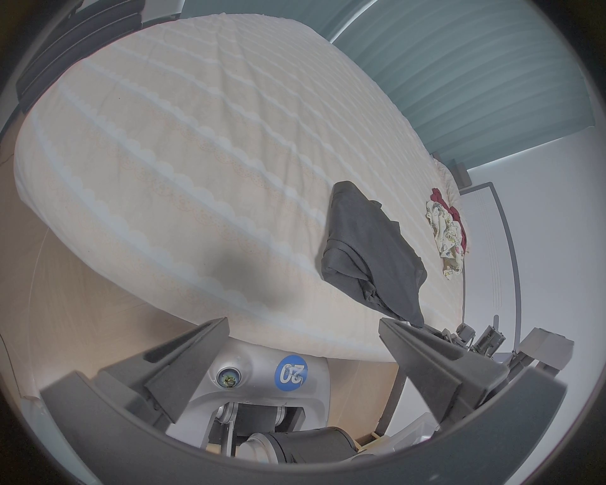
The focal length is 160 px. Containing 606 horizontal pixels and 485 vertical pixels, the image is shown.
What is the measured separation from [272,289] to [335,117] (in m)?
0.410

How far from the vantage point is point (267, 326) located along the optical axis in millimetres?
179

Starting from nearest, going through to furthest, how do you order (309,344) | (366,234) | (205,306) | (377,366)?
(205,306) < (309,344) < (366,234) < (377,366)

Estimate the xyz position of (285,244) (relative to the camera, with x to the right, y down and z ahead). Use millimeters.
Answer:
(-21, 2, 205)

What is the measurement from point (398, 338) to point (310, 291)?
14.9 cm

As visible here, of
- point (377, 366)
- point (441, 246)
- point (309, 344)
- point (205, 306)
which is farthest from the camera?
point (377, 366)

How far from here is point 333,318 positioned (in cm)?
22.6

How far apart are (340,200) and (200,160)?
197 millimetres

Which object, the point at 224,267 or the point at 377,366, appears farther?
the point at 377,366

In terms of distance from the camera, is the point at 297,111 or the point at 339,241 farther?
the point at 297,111

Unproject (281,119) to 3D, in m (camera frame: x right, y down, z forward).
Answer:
(-0.037, -0.214, 0.242)

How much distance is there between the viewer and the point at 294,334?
0.196m

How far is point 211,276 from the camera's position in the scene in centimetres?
15.3

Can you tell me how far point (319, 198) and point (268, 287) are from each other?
15.4cm

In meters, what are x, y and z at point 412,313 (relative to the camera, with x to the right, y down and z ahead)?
(0.234, 0.150, 0.291)

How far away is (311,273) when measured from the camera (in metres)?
0.216

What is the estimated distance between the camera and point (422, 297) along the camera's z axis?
0.426 m

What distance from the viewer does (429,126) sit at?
42.49 inches

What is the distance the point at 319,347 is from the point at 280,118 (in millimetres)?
377

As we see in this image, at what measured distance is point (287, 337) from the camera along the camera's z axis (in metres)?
0.192

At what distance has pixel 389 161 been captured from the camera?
0.459 metres

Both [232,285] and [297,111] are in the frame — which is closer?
[232,285]

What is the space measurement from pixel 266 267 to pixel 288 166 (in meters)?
0.152
